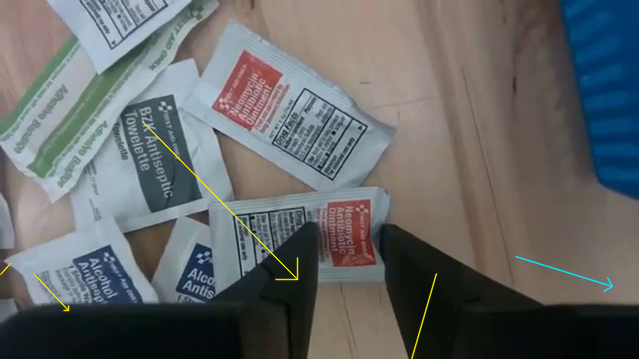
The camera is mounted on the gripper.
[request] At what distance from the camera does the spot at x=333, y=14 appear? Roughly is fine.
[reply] 10 centimeters
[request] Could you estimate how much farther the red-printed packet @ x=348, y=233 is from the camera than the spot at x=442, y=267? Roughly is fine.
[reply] 3 centimeters
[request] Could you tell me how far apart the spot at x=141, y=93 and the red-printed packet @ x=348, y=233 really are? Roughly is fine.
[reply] 8 centimeters
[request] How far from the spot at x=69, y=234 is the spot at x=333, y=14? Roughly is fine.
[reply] 11 centimeters
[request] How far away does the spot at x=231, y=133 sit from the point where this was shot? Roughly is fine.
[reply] 11 centimeters
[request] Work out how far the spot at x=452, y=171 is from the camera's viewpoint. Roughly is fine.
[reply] 10 centimeters
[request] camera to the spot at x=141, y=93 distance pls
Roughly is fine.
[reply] 11 centimeters
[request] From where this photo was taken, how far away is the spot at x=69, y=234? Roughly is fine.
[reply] 11 centimeters
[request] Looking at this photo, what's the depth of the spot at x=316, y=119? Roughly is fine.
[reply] 10 centimeters
